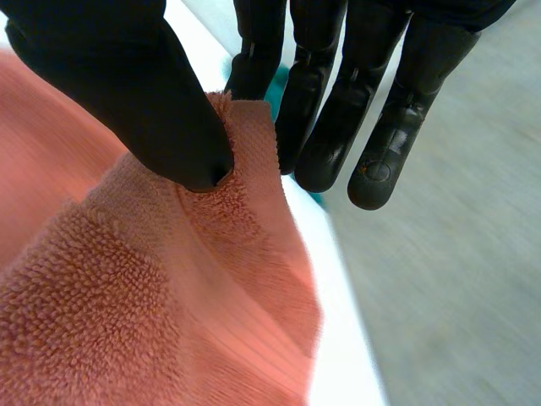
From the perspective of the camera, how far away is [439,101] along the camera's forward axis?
728mm

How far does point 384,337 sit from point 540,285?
248 mm

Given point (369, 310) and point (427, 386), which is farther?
point (369, 310)

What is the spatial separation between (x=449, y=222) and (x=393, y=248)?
109 millimetres

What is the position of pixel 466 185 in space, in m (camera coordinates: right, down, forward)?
(0.368, -0.027, 0.613)

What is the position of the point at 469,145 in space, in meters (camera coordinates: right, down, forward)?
(0.394, -0.108, 0.644)

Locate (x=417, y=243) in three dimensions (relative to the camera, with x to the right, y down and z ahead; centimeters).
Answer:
(28.0, 8.0, 62.0)

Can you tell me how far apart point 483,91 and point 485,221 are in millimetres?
290

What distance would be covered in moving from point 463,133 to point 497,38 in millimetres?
244

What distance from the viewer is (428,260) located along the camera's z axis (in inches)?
23.44

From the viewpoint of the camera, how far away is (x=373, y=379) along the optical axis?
1.787 ft

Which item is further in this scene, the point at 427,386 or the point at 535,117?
the point at 535,117

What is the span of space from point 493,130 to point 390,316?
0.402 metres

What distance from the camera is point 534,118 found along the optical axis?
0.595 meters

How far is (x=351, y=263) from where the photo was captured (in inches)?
26.82

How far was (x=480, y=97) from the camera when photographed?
2.214 ft

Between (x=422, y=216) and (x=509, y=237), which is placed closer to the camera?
(x=509, y=237)

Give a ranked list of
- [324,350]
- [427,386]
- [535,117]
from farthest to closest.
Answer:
[535,117] → [427,386] → [324,350]

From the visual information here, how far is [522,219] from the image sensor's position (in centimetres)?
53.7

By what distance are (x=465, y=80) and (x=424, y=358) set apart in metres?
0.571

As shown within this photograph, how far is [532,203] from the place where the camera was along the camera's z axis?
0.538 metres

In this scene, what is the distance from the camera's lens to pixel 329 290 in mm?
562

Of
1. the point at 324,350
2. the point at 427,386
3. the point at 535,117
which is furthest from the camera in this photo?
the point at 535,117
